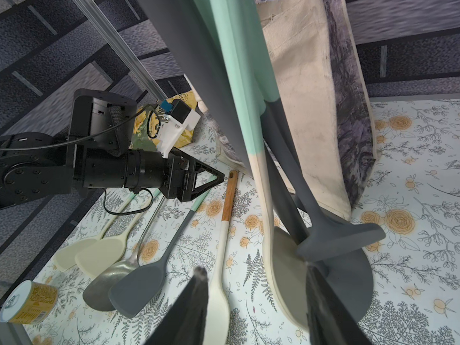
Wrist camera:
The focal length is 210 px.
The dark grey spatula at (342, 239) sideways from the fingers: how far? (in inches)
To line the gripper up with the dark grey spatula at (342, 239), it needs to move 3.0 in right.
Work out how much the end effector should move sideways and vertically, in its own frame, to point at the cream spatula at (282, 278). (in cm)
To line the gripper up with the cream spatula at (282, 278) in its own frame, it should move 2.4 cm right and 8.6 cm down.
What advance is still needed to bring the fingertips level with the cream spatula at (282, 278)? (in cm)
Measured along the approach axis, the fingertips are short of the cream spatula at (282, 278) by 6.1 cm.
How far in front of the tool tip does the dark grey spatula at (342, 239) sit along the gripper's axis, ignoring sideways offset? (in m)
To be level with the dark grey spatula at (342, 239), the gripper must still advance 0.078 m.
